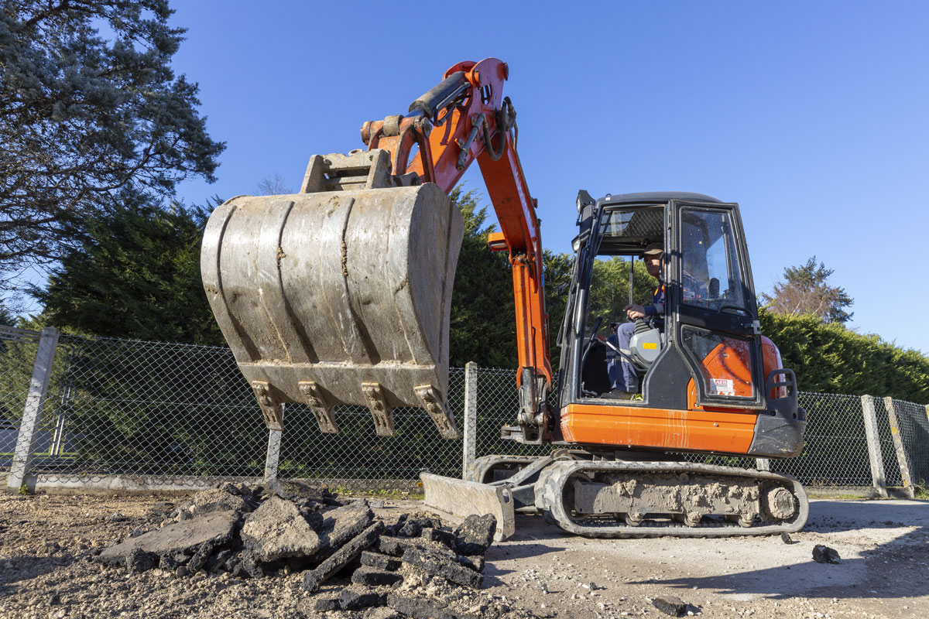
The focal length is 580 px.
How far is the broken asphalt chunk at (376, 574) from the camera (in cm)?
287.5
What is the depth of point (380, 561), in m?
2.998
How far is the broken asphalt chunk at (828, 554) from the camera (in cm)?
415.2
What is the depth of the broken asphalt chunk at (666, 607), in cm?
290.2
